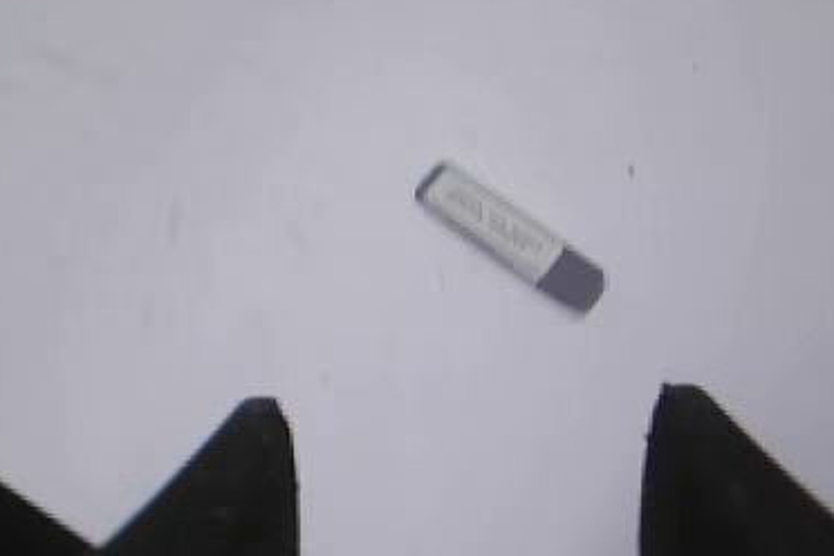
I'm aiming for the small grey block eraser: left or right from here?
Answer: Right
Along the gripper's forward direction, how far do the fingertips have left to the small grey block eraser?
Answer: 20.4 centimeters
